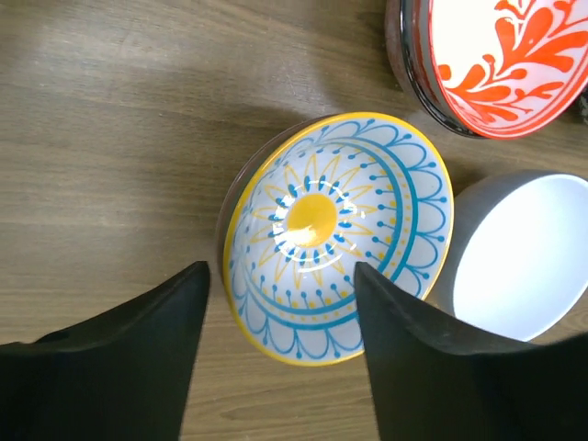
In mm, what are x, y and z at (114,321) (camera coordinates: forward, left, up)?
(86, 44, -23)

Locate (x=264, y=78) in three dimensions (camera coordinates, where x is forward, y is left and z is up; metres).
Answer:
(0.199, 0.018, 0.081)

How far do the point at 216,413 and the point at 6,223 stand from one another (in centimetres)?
18.9

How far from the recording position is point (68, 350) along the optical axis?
6.1 cm

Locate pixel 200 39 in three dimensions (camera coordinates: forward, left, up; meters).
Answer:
(0.183, 0.049, 0.095)

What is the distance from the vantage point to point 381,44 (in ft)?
0.693

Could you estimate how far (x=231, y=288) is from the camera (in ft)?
0.471

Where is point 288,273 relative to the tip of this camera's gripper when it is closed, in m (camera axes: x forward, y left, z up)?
(0.052, -0.002, -0.008)

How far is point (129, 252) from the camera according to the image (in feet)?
0.689

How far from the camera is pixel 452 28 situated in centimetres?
19.5

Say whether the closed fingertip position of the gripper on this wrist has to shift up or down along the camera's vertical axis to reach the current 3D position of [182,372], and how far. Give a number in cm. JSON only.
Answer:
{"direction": "down", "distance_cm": 2.9}

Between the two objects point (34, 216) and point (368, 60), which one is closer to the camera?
point (34, 216)

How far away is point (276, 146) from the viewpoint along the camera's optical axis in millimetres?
145

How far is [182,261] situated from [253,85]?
11.2 cm

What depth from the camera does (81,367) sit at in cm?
6.2

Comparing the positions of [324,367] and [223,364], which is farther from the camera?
[324,367]

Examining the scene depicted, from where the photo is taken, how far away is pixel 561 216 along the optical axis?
0.231m

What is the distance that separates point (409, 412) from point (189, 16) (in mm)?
193

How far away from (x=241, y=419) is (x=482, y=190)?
240 mm

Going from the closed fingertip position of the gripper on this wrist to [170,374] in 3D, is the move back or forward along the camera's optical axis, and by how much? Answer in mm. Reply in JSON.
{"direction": "back", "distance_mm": 45}

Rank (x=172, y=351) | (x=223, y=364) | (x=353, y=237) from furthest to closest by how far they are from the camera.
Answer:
(x=223, y=364) > (x=353, y=237) > (x=172, y=351)

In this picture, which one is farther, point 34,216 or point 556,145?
point 556,145

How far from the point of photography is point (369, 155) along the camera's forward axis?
0.183 meters

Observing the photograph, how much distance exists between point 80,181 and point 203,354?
137 millimetres

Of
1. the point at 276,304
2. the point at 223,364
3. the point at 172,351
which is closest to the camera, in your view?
the point at 172,351

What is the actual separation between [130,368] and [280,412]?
242 mm

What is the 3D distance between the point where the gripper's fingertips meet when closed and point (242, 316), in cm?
2.6
